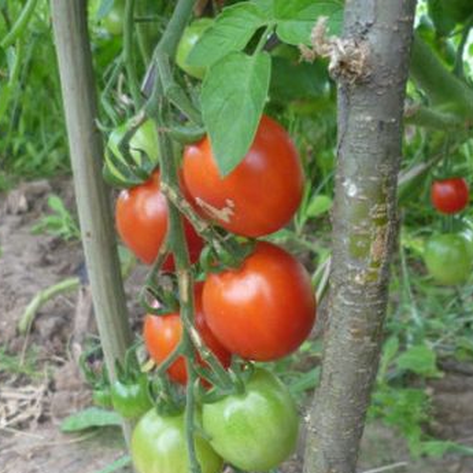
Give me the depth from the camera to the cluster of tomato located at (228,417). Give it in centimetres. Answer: About 46.2 cm.
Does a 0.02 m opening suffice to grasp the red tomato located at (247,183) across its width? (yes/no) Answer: No.
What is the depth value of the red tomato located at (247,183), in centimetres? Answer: About 42.5 cm.
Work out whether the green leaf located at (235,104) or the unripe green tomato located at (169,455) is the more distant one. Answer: The unripe green tomato.
